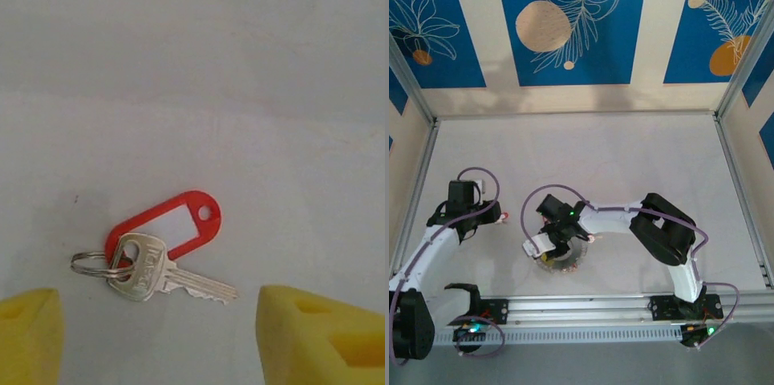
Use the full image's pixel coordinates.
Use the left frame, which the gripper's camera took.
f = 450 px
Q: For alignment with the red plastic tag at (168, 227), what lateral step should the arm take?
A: right 0.2 inches
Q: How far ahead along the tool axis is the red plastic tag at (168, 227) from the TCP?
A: 3.0 inches
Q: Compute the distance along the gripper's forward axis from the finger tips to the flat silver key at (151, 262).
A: 2.6 inches
